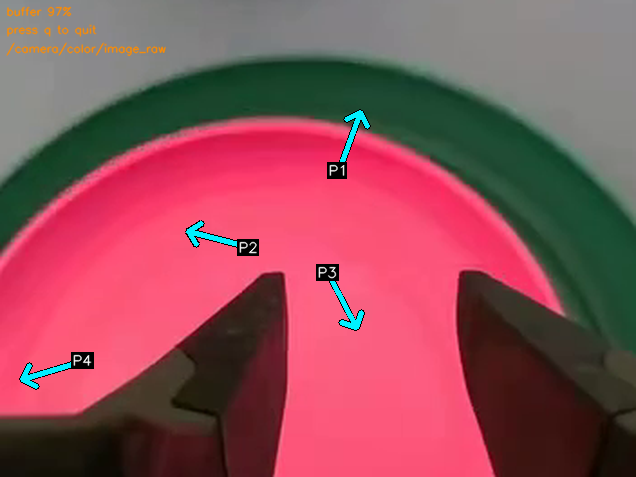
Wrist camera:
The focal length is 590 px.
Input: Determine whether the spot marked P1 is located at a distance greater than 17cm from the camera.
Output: yes
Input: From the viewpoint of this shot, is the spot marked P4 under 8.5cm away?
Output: no
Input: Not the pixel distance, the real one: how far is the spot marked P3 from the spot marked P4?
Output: around 11.2cm
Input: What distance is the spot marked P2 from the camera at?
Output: around 21.1cm
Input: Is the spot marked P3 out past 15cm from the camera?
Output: yes
